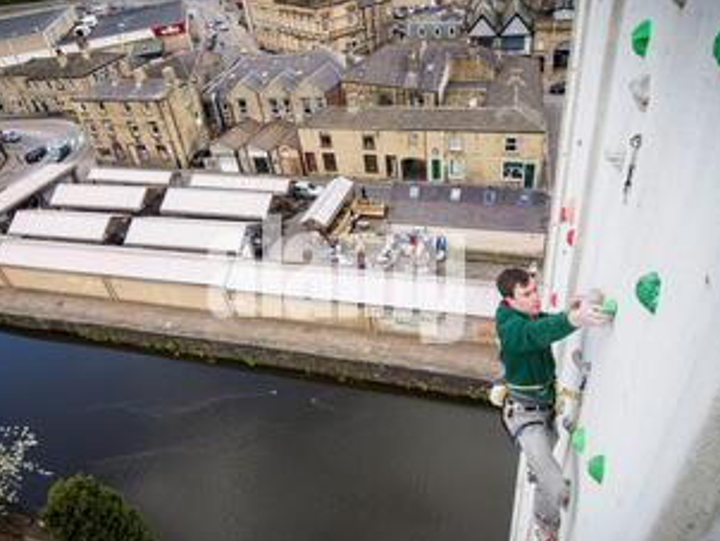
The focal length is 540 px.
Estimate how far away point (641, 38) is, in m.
2.313
